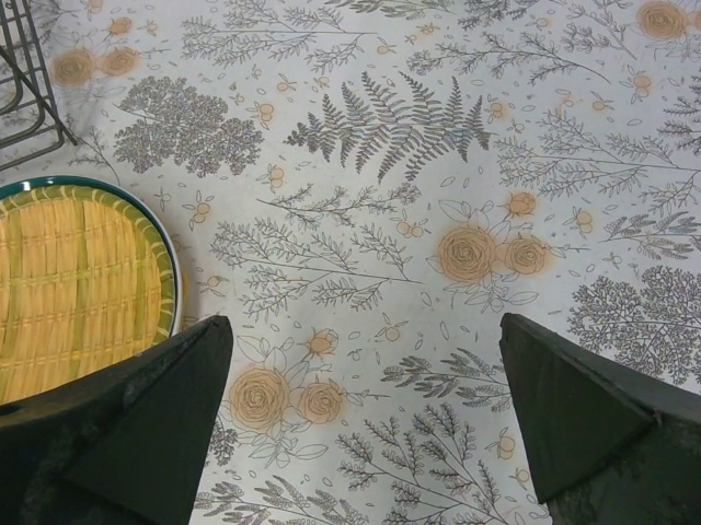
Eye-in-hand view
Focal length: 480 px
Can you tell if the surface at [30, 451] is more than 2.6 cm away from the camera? Yes.
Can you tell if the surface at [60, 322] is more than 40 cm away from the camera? No.
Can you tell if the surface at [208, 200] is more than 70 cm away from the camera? No.
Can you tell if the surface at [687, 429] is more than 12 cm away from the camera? No.
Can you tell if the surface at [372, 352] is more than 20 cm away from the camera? Yes.
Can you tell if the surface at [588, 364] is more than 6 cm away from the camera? Yes.
